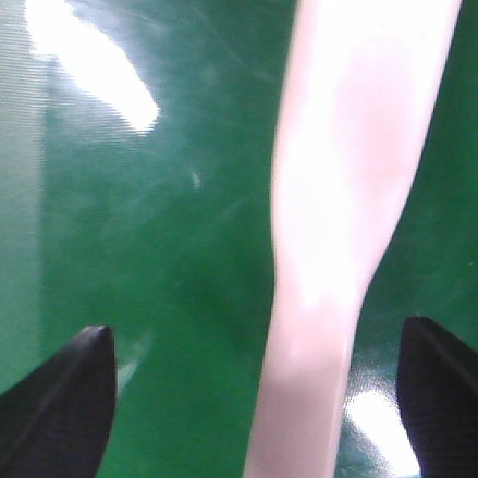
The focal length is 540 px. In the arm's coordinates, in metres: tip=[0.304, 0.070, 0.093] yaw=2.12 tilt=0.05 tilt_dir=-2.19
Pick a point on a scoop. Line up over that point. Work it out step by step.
Scoop: pixel (370, 41)
Where the gripper would land: (259, 233)
Gap right in the picture ≈ 0.027 m
Gap up in the picture ≈ 0.069 m
Picture right, in the arm's axes = (cos(yaw), sin(yaw)) = (cos(2.12), sin(2.12)) = (-0.522, 0.853)
Picture up, in the arm's axes = (-sin(yaw), cos(yaw)) = (-0.853, -0.522)
Move = gap right * picture right + gap up * picture up = 0.027 * (-0.522, 0.853) + 0.069 * (-0.853, -0.522) = (-0.073, -0.013) m
Target = tip + move = (0.304, 0.070) + (-0.073, -0.013) = (0.231, 0.057) m
Distance to move = sqrt((-0.073)^2 + (-0.013)^2) = 0.074 m
Lined up before moving (within 0.02 m)? 0.074 >= 0.02, so no
